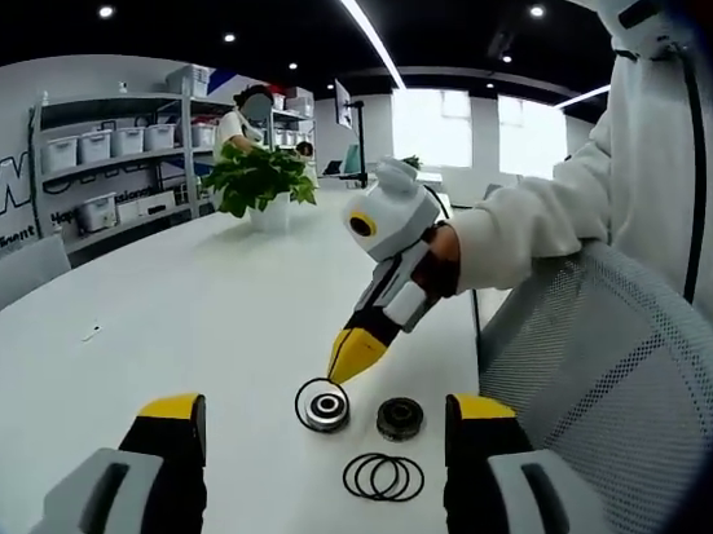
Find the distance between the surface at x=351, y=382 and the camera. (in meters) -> I'd say 0.281 meters.
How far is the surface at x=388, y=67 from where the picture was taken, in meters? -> About 3.548 meters.
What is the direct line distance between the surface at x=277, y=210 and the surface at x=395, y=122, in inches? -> 210.4 inches or so.
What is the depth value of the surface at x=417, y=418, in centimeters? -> Maybe 21.3 centimeters.
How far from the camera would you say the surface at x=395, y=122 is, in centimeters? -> I'd say 520.9 centimeters.
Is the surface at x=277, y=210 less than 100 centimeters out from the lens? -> Yep
